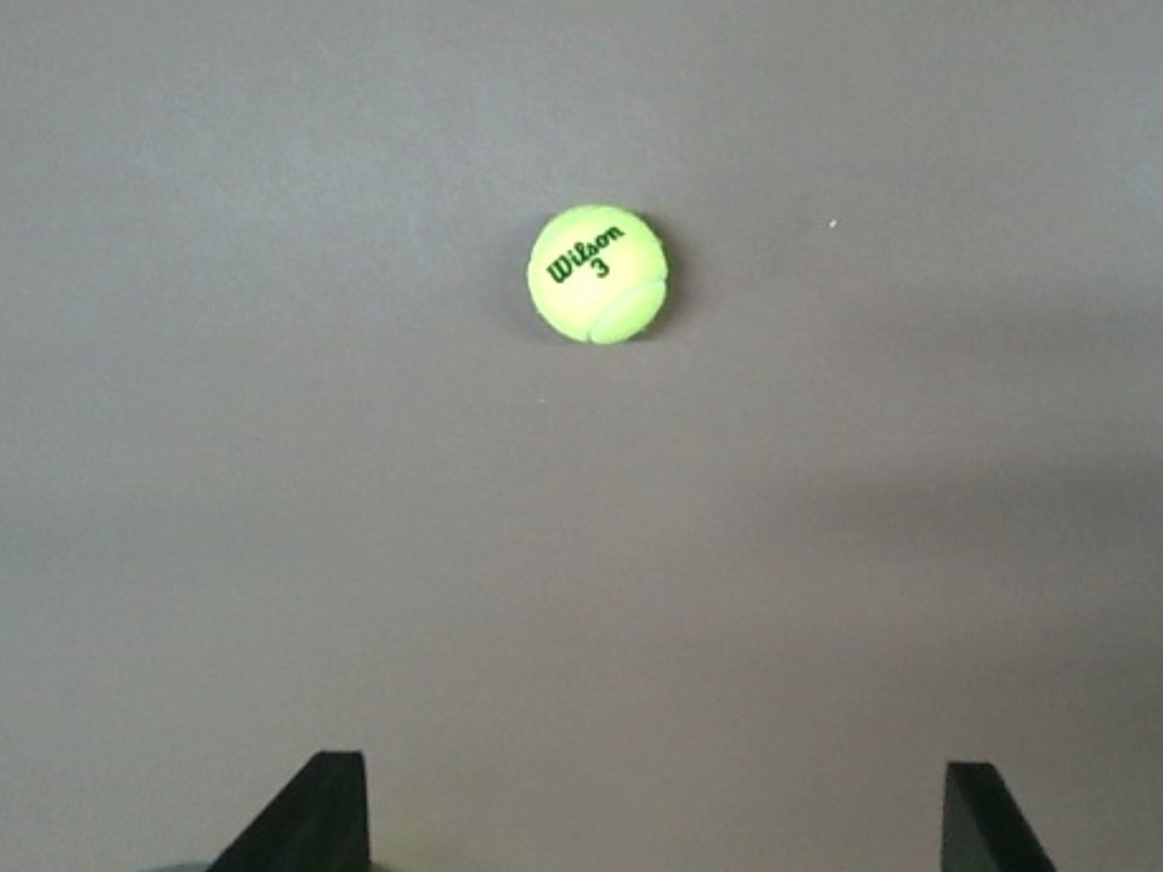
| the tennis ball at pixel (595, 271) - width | 6.6 cm |
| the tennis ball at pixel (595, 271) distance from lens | 46.3 cm |
